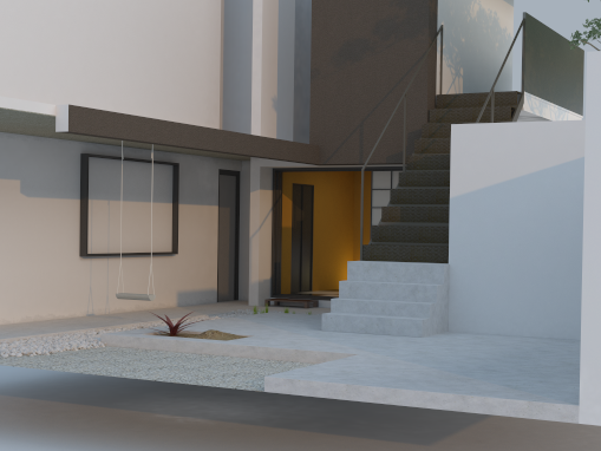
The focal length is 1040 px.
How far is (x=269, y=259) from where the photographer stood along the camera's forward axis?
51.0ft

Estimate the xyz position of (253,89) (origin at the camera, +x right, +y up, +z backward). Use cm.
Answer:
(-69, 200, -1534)

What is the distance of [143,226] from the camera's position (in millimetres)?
14170

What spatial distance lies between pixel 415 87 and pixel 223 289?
451 cm

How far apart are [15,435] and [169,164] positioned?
20.0ft

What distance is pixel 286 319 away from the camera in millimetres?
12456

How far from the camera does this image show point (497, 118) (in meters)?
13.2

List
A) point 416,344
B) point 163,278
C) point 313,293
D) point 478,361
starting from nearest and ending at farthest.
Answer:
point 478,361
point 416,344
point 163,278
point 313,293

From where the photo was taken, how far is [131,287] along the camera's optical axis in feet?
45.9

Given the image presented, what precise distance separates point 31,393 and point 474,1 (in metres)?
8.39

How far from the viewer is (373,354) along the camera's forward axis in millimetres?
9087

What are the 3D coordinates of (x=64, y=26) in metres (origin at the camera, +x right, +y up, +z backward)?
(-2.86, 2.41, -12.80)

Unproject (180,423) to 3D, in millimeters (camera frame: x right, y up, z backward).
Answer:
(-1130, -1859, -9784)

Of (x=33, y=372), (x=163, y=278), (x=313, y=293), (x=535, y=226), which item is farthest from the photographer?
(x=313, y=293)

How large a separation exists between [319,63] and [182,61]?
2004mm

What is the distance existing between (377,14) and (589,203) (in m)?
8.01

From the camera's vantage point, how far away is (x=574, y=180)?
10610mm

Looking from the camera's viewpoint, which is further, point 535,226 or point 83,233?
point 83,233

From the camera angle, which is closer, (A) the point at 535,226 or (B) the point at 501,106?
(A) the point at 535,226

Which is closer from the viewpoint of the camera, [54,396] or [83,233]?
[54,396]

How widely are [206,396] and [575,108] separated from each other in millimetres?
7850

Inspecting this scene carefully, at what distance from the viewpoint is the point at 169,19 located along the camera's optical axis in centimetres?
1467

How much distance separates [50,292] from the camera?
41.4 feet
